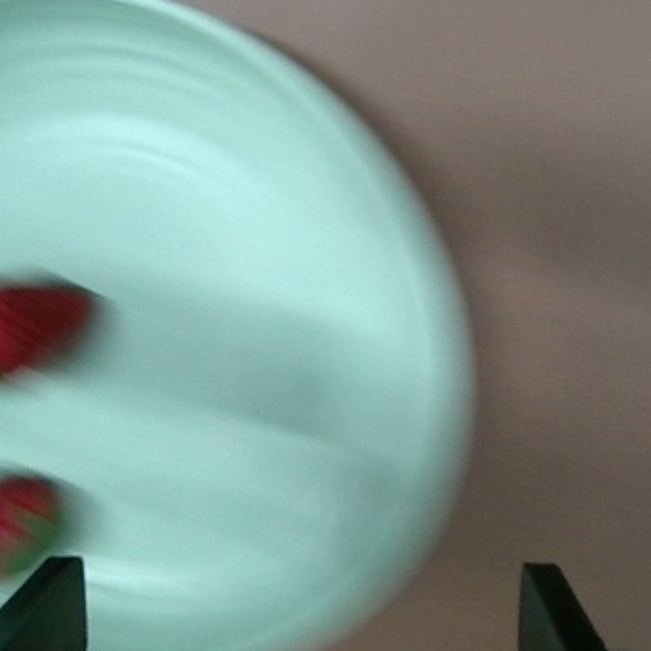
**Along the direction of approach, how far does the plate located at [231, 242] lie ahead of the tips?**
Something like 0.043 m.

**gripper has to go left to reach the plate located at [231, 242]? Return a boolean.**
true

